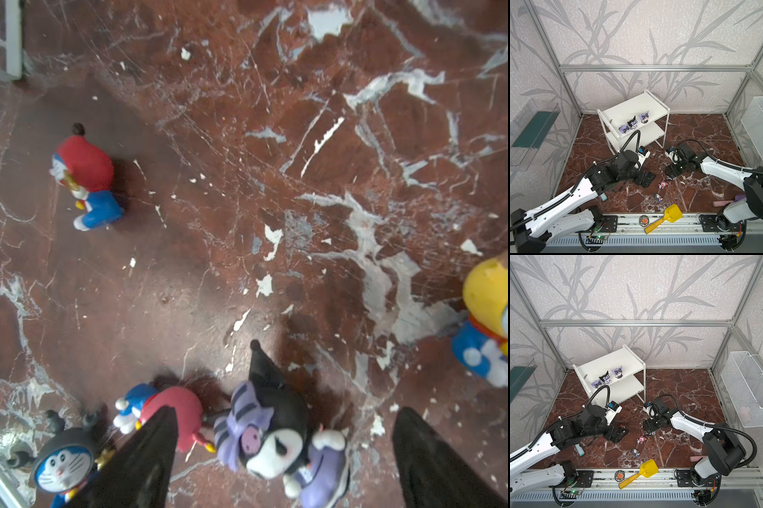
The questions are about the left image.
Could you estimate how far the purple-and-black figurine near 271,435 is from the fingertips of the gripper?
1.5 cm away.
